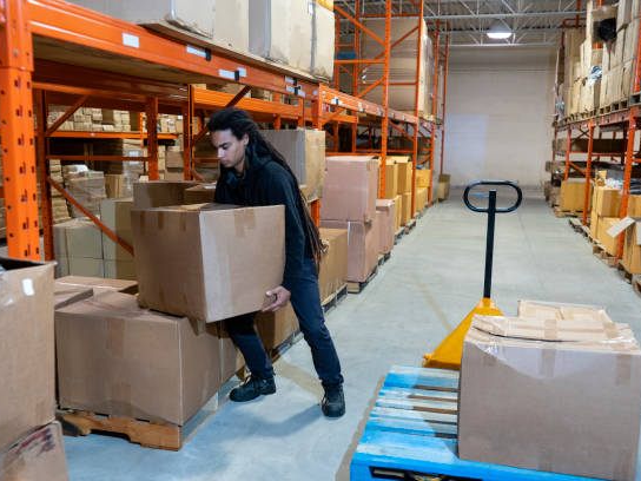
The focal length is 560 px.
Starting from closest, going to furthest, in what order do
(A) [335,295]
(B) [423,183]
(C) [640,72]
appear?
(A) [335,295], (C) [640,72], (B) [423,183]

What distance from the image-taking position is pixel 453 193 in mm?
19163

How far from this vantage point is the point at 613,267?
24.5ft

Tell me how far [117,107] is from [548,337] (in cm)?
519

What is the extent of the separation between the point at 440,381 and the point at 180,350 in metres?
1.43

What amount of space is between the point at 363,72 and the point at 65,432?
33.5 ft

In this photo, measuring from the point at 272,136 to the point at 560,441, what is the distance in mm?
3158

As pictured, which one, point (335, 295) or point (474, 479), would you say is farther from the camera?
point (335, 295)

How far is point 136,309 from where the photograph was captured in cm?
294

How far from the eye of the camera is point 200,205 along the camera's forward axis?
292 cm

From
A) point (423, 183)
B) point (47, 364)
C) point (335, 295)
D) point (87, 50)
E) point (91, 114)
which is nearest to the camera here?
point (47, 364)

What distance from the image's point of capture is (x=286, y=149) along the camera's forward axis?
4528mm

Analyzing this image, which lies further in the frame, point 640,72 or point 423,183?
point 423,183

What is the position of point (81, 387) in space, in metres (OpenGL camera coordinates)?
(-1.24, -0.76, -2.91)

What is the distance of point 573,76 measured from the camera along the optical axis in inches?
496

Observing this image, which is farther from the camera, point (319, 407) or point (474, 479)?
point (319, 407)

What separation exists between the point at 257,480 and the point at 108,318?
1079 mm

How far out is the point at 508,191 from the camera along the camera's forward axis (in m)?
20.5

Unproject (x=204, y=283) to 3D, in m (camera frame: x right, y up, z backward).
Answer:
(-0.53, -0.20, -2.56)

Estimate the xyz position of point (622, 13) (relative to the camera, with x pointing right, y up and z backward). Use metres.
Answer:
(4.14, 3.11, -7.75)

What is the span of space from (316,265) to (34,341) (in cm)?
184

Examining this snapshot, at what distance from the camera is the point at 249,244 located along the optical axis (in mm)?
2708

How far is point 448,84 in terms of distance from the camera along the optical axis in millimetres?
22014
